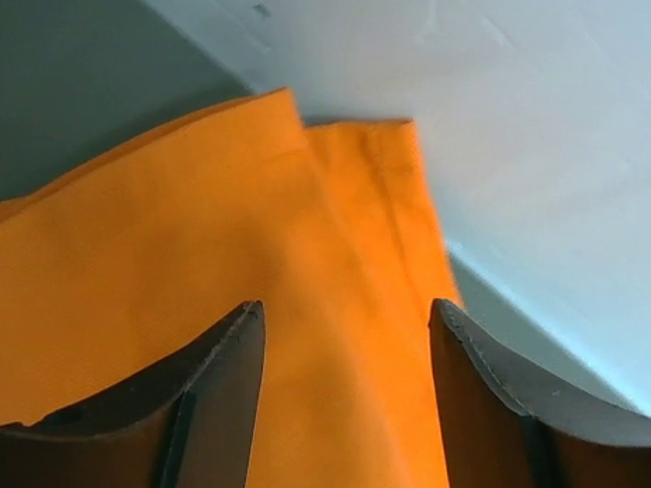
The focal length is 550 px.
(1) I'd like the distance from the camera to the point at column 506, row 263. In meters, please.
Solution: 0.261 m
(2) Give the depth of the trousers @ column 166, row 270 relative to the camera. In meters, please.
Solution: 0.183 m
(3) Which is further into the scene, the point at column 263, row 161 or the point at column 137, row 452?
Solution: The point at column 263, row 161
